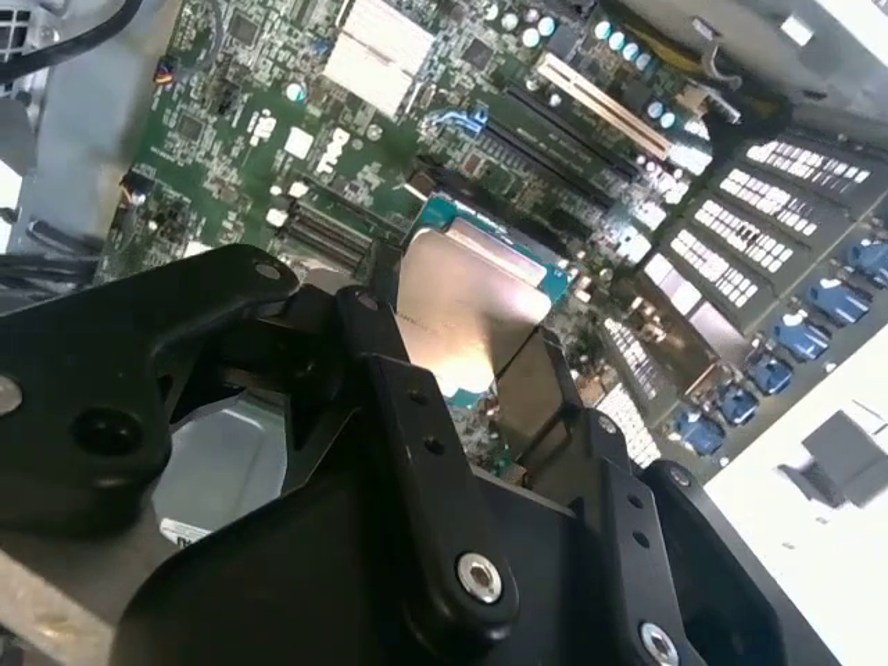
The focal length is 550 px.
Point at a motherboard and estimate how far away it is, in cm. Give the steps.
Position in the image: (300, 121)
Opposite edges: (142, 138), (675, 138)
Size in the image = 675 - 142 = 533 px
Real size ~ 29.3 cm
Distance = focal length * real size / size in the image = 550 * 29.3 / 533 = 30.2 cm
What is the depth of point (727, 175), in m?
0.31
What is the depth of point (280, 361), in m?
0.10
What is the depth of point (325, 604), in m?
0.06
